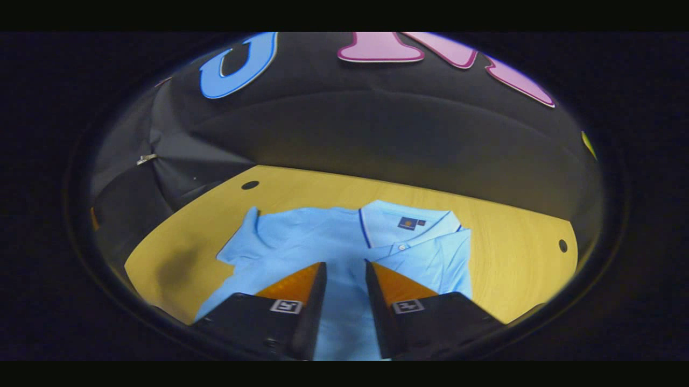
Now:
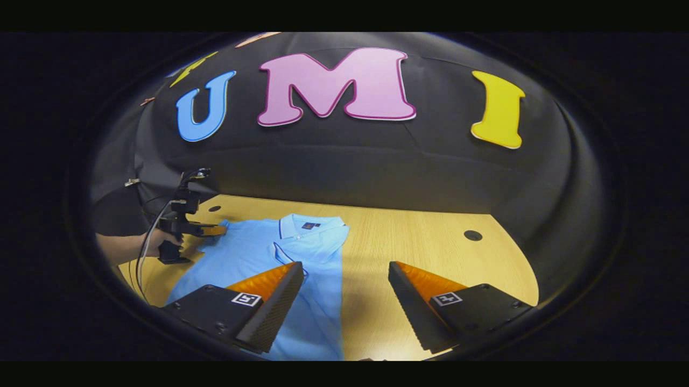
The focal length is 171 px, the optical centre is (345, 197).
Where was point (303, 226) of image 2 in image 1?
[400, 223]
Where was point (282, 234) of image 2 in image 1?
[370, 238]
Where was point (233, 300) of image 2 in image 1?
on the gripper
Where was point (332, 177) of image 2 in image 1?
[437, 148]
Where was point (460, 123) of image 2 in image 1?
out of view
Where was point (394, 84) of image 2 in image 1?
out of view
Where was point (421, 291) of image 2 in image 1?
on the gripper
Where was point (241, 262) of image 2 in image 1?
hidden
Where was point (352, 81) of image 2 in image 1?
out of view
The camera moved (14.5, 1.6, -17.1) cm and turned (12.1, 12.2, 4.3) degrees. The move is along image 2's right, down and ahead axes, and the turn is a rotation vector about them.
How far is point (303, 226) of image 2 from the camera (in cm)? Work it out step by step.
Match in image 1: (400, 223)
Lens distortion: small
Without the rotation = (400, 223) rotated by (-12.1, -12.2, -4.3) degrees = (367, 257)
Disparity in x = 367 - 303 = 64 px
Pixels from centre = 367 - 345 = 22 px
Depth = (focal length * move right - pixels from centre * move ahead) / disparity = (171 * 14.5 - 22 * (-17.1)) / 64 = (2479.5 - (-376.2)) / 64 = 2855.7 / 64 = 44.6 cm
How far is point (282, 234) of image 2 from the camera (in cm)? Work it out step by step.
Match in image 1: (370, 238)
Lens distortion: too large to triangulate
Depth ~ 40.6 cm
